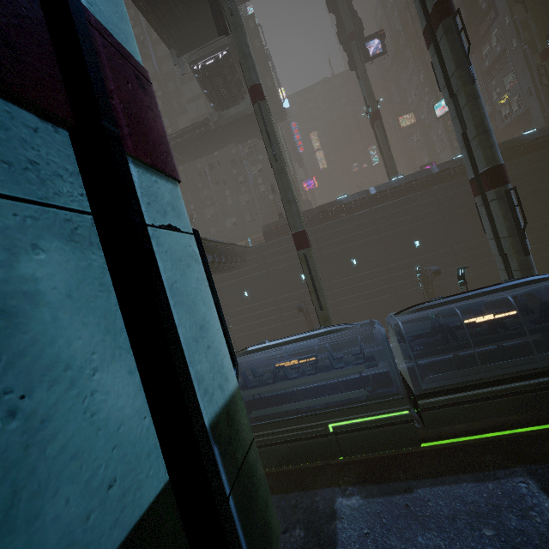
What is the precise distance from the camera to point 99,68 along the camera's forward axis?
5.65ft

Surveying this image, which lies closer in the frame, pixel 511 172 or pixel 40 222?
pixel 40 222

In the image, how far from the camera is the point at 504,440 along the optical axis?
11.1 m

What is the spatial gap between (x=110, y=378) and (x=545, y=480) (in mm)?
14115

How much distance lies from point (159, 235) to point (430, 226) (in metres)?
29.4

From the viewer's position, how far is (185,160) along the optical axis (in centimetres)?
3625

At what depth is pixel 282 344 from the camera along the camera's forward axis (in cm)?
1278

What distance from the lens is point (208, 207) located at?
4297 centimetres

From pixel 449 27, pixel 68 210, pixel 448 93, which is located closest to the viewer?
pixel 68 210

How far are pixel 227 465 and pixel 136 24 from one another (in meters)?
60.5

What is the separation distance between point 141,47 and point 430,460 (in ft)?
194

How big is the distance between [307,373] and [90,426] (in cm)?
1179

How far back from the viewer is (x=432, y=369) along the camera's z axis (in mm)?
12914

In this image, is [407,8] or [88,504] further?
[407,8]

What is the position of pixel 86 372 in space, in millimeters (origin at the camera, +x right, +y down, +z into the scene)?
(-831, 433, 1211)

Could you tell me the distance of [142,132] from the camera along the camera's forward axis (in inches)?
86.8

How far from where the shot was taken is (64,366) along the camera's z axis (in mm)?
1131

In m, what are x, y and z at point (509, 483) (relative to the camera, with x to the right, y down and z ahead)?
(8.07, 7.19, 9.45)

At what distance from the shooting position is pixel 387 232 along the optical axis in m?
27.4

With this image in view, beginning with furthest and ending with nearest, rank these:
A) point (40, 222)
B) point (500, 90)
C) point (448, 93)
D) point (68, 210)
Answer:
point (500, 90), point (448, 93), point (68, 210), point (40, 222)

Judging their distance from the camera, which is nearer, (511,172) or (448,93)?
(448,93)

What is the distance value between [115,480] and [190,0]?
2866 cm

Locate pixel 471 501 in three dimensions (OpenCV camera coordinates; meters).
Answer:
(6.61, 7.62, 9.22)
